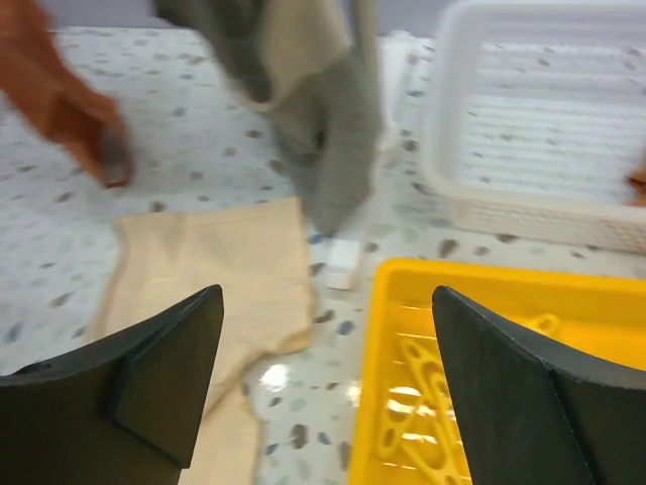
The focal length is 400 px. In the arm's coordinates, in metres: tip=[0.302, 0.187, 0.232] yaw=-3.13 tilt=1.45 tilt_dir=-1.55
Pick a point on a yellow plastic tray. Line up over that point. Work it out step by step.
Yellow plastic tray: at (434, 273)
Where the gripper would land: (360, 392)
Error right in the picture ≈ 0.063 m
Error up in the picture ≈ 0.088 m
Picture right, in the arm's axes = (cos(yaw), sin(yaw)) = (cos(-3.13), sin(-3.13)) = (-1.000, -0.012)
Picture up, in the arm's axes = (-sin(yaw), cos(yaw)) = (0.012, -1.000)
Move = error right × picture right + error up × picture up = 0.063 × (-1.000, -0.012) + 0.088 × (0.012, -1.000) = (-0.062, -0.089) m
Goal = tip + move = (0.302, 0.187) + (-0.062, -0.089) = (0.240, 0.098) m
Length of the move = √((-0.062)² + (-0.089)²) = 0.108 m
Lined up already (within 0.02 m)? 0.108 ≥ 0.02, so no
